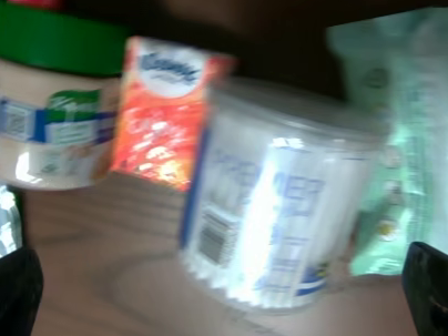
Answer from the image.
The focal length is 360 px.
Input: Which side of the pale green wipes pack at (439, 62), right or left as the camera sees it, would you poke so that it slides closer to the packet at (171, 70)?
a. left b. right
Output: b.
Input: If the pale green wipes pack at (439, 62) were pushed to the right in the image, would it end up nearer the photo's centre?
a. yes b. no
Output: b.
